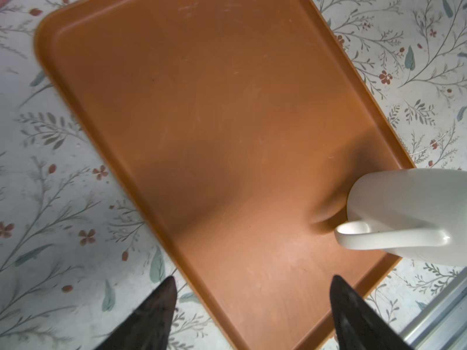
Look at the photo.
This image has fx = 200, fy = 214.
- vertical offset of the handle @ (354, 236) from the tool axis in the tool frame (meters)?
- 0.034 m down
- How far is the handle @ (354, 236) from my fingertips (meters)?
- 0.119 m
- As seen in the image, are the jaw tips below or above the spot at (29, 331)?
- above
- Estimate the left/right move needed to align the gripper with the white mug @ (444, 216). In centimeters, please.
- 13.5 cm right
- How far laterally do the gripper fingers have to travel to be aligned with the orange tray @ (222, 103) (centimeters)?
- 2.9 cm left
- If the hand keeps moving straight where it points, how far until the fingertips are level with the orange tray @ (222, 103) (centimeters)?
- 15.4 cm
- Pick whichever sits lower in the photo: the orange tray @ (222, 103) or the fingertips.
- the fingertips
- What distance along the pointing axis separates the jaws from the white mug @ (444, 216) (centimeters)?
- 4.7 cm
